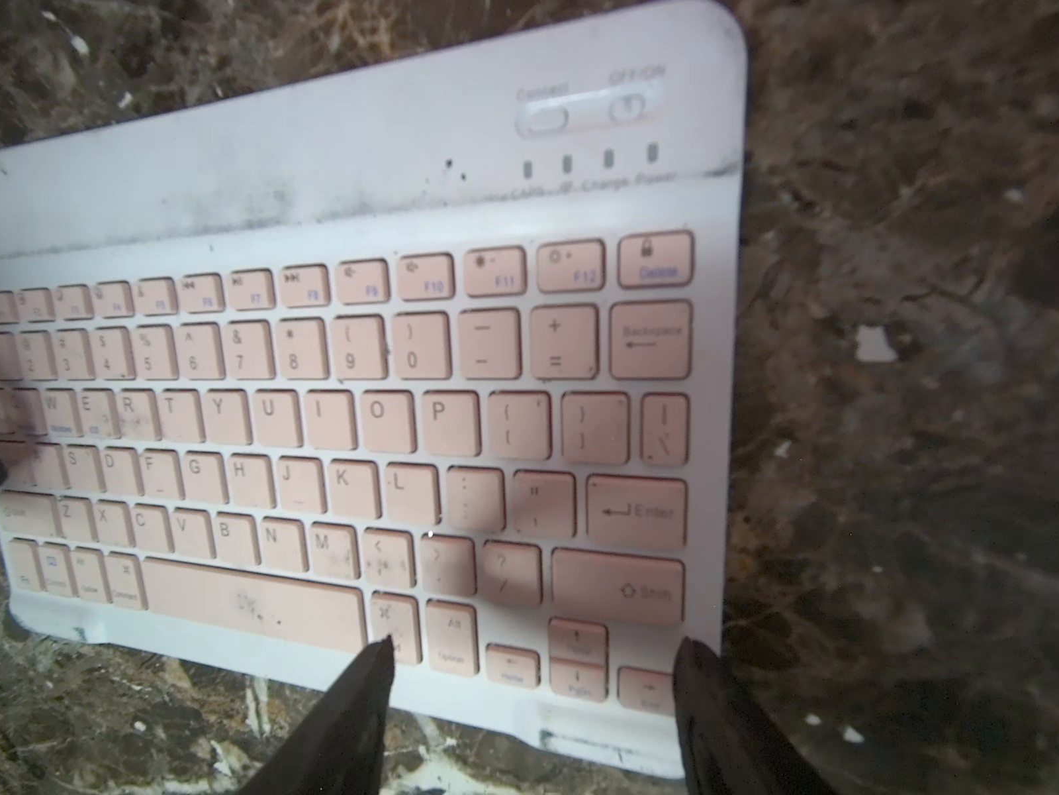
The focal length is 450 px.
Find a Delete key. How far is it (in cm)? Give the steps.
Pixel: (656, 260)
Edge pixels: (619, 262), (692, 257)
Size in the image = √((692 - 619)² + (262 - 257)²) = 73 px
Real size ≈ 1.4 cm
Distance from the camera = focal length × real size / size in the image = 450 × 1.4 / 73 = 8.6 cm
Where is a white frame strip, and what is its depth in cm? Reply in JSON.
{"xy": [312, 180], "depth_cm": 10.6}
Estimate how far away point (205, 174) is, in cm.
11.4
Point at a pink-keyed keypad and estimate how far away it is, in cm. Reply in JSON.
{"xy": [325, 425], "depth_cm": 11.4}
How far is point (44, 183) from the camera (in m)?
0.130
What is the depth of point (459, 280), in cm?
9.9
